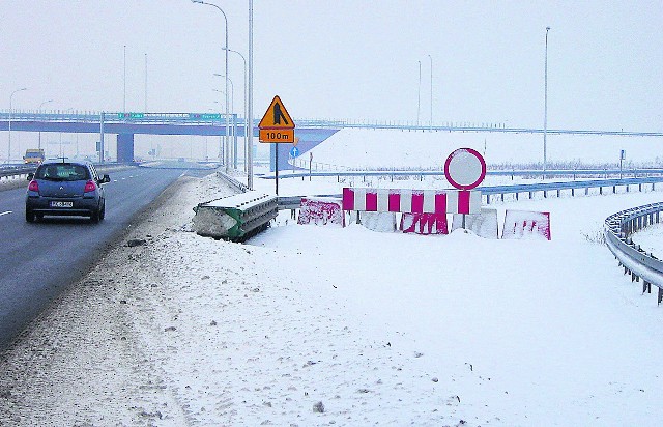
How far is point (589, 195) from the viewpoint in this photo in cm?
4625

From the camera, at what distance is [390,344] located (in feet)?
25.8

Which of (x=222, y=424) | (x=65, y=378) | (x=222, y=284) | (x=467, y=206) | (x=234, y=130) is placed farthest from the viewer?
(x=234, y=130)

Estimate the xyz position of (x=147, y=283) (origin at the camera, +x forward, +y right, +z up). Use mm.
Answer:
(11906, -2435, -926)

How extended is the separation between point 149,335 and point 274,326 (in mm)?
1223

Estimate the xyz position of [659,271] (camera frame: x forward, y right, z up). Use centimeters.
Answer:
(1115, 406, -71)

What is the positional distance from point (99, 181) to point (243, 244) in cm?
754

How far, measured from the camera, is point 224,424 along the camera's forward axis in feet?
19.9

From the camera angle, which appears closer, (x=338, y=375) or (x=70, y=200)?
(x=338, y=375)

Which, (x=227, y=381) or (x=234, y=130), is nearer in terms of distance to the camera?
(x=227, y=381)

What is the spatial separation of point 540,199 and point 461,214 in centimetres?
2386

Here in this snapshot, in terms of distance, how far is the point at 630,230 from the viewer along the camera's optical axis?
2348 cm

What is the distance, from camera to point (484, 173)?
1836 cm

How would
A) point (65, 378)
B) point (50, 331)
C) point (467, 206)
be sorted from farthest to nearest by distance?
point (467, 206) → point (50, 331) → point (65, 378)

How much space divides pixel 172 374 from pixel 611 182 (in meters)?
39.9

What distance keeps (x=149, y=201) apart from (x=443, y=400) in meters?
26.7

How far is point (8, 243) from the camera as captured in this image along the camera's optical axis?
55.1ft

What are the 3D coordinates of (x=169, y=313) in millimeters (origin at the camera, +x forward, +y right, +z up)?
(9875, -1780, -1098)

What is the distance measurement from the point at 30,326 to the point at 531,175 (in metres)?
62.5

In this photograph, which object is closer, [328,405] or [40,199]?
[328,405]

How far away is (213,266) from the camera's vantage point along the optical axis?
1259 cm

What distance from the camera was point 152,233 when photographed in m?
18.7

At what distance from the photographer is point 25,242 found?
17.0 meters
